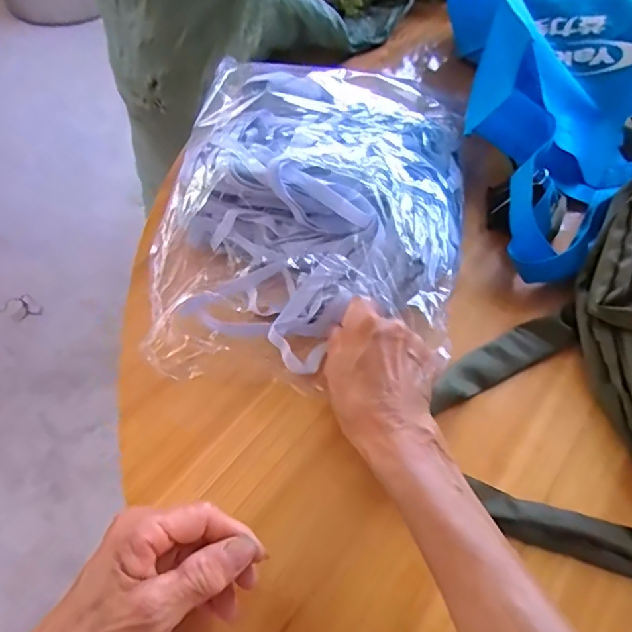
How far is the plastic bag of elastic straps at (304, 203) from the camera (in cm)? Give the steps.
Edge pixels: (304, 66), (304, 390)
Physical size ≈ 28.3 cm
Apparent size = 390 − 66 = 324 px
Focal length ≈ 480 px
Depth = focal length × physical size / apparent size = 480 × 28.3 / 324 = 41.9 cm
